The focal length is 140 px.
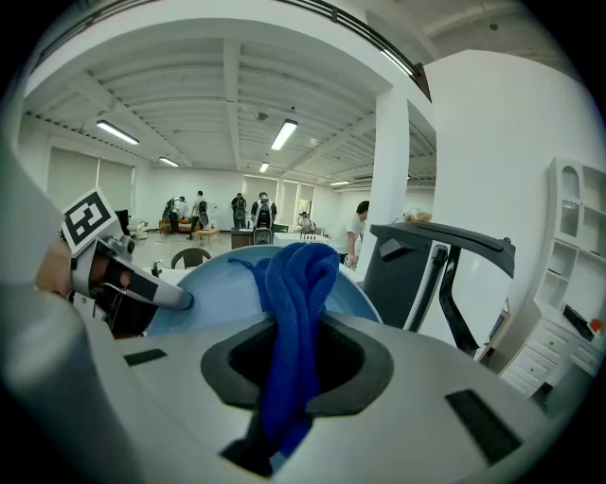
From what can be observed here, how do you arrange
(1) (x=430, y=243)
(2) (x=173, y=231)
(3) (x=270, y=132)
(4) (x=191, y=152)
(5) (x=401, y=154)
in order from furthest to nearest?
(2) (x=173, y=231)
(4) (x=191, y=152)
(3) (x=270, y=132)
(5) (x=401, y=154)
(1) (x=430, y=243)

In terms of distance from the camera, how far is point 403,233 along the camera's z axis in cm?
53.4

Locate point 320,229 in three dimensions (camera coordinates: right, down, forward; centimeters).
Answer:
(69.6, -36.7, 502.2)

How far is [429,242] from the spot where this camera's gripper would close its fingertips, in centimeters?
60.0

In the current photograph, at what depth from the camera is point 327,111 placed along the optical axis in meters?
1.687

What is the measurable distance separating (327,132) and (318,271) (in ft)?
10.081

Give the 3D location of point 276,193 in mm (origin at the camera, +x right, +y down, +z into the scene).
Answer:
(-851, -1586, 4722)

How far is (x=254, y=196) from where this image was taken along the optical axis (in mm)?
4630

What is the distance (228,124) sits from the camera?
2.148 meters

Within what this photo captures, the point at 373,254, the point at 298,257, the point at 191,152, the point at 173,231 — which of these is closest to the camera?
the point at 298,257

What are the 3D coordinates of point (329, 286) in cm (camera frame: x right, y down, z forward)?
(2.0, 3.4, 9.8)

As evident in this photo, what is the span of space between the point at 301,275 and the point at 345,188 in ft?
17.395

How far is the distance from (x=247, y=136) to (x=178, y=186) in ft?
11.126

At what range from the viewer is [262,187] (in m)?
4.622

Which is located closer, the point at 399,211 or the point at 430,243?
the point at 430,243

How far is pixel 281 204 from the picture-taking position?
4700 mm

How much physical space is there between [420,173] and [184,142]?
6.224 meters

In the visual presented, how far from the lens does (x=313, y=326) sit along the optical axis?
3.58 inches

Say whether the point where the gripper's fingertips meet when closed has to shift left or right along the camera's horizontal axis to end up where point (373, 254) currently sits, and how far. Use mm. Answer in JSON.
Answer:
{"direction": "right", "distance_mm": 390}

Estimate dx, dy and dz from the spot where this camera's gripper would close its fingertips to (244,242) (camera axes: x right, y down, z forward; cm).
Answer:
(-117.3, 0.9, 278.3)

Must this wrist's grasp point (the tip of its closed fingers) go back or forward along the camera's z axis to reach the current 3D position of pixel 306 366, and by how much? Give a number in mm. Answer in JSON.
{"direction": "back", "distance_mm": 27}

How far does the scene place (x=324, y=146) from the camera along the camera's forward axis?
8.943 ft

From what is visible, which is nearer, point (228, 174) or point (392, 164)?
point (392, 164)

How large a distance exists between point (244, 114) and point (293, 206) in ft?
10.362

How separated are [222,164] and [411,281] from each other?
546.2 cm

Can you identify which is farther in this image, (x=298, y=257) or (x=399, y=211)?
(x=399, y=211)

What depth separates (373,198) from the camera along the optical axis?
1.160 metres
